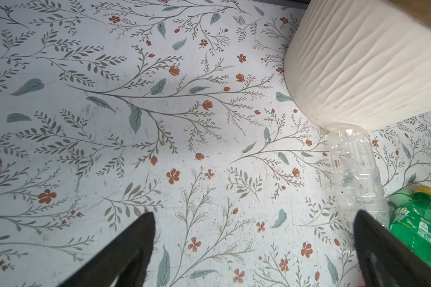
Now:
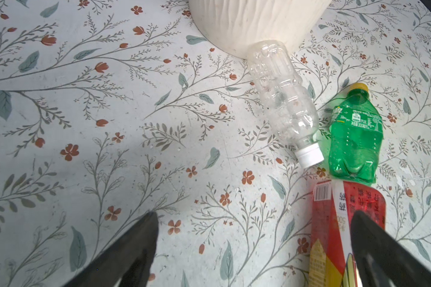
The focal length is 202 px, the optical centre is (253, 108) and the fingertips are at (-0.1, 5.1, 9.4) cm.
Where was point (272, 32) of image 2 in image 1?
[362, 121]
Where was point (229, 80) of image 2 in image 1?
[305, 145]
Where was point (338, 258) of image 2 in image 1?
out of view
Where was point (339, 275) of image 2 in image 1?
out of view
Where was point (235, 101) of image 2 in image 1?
[307, 168]
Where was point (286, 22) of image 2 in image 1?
[380, 119]
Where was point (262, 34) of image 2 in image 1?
[352, 119]
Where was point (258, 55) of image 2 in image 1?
[342, 135]
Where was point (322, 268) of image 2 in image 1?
out of view
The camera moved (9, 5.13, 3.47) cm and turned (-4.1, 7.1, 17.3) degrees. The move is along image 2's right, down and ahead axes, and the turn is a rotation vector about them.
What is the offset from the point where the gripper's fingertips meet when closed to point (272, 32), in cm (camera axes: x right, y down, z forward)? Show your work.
Same point in image 1: (362, 121)
Lens distortion: small
Corrected for the turn = (362, 121) rotated by (4.1, -7.1, -17.3) degrees = (329, 79)
Disparity in x = 329 - 272 = 57 px
Pixels from centre = 329 - 253 = 76 px
Depth = (focal length × move right - pixels from centre × move ahead) / disparity = (202 × 9 - 76 × 3.47) / 57 = (1818 - 263.72) / 57 = 1554.28 / 57 = 27.3 cm
Right of the camera ≈ 2.5 cm
Down from the camera ≈ -9.6 cm
From the fingertips = (right, down, depth) - fingertips = (2.5, -9.6, 27.3) - (-0.1, 5.1, 9.4) = (2.6, -14.7, 17.9) cm
Would closing now pinch that exact spot? no
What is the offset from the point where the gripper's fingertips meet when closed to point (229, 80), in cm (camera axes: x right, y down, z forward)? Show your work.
Same point in image 1: (305, 145)
Lens distortion: small
Corrected for the turn = (305, 145) rotated by (4.1, -7.1, -17.3) degrees = (285, 117)
Disparity in x = 285 - 229 = 56 px
Pixels from centre = 285 - 253 = 32 px
Depth = (focal length × move right - pixels from centre × move ahead) / disparity = (202 × 9 - 32 × 3.47) / 56 = (1818 - 111.04) / 56 = 1706.96 / 56 = 30.5 cm
Right of the camera ≈ -3.7 cm
Down from the camera ≈ -3.9 cm
From the fingertips = (right, down, depth) - fingertips = (-3.7, -3.9, 30.5) - (-0.1, 5.1, 9.4) = (-3.6, -9.0, 21.1) cm
Would closing now pinch that exact spot? no
